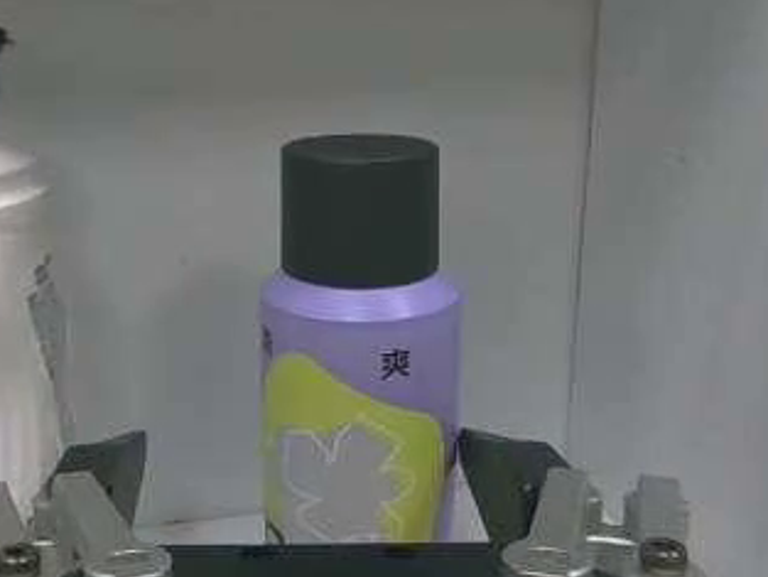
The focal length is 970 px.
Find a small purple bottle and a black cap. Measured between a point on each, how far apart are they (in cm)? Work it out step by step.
Small purple bottle: pixel (359, 300), depth ≈ 19.4 cm
Black cap: pixel (359, 195), depth ≈ 19.2 cm
Gap in the image plane ≈ 2.1 cm
Depth gap = 19.4 - 19.2 = 0.2 cm
Total distance = √(gap in the image plane² + depth gap²) = √(2.1² + 0.2²) = 2.1 cm
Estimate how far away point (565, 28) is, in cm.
27.7
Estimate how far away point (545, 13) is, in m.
0.274
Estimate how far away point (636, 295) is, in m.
0.268
